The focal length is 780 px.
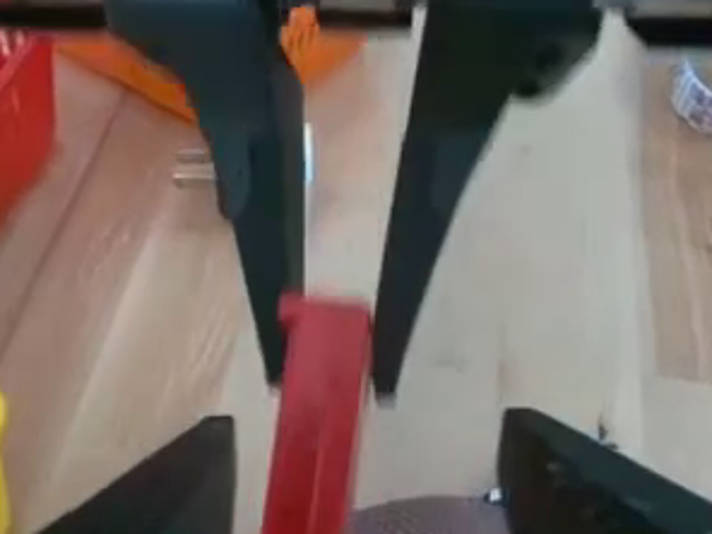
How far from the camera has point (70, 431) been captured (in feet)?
0.77

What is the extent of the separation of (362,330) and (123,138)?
0.723ft

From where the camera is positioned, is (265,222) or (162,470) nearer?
(162,470)

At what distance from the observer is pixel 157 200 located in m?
0.30

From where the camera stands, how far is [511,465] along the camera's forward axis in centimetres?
10.3

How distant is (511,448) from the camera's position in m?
0.10

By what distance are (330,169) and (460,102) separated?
0.577 ft

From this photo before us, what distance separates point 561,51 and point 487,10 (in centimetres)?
1.6

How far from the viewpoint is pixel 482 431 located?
0.24 m

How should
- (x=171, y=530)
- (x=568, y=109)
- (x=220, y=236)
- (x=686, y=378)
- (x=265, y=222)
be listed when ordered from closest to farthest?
(x=171, y=530)
(x=265, y=222)
(x=686, y=378)
(x=220, y=236)
(x=568, y=109)

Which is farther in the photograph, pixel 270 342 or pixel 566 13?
pixel 270 342

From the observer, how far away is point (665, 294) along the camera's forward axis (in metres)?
0.28

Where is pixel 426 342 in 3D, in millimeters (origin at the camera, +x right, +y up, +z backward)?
(23, -26, -264)

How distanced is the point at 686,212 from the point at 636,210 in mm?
20

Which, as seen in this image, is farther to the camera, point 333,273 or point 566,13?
point 333,273

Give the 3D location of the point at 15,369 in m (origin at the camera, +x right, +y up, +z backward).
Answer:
(-0.113, -0.034, -0.249)

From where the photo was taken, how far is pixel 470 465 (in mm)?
237

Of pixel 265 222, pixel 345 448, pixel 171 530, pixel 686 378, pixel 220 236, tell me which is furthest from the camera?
pixel 220 236

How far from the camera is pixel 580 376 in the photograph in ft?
0.85

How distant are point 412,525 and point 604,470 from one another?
0.15 metres

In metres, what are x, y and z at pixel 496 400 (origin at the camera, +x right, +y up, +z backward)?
(0.045, -0.043, -0.251)

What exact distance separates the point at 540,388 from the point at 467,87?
0.14 meters

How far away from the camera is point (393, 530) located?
223 mm
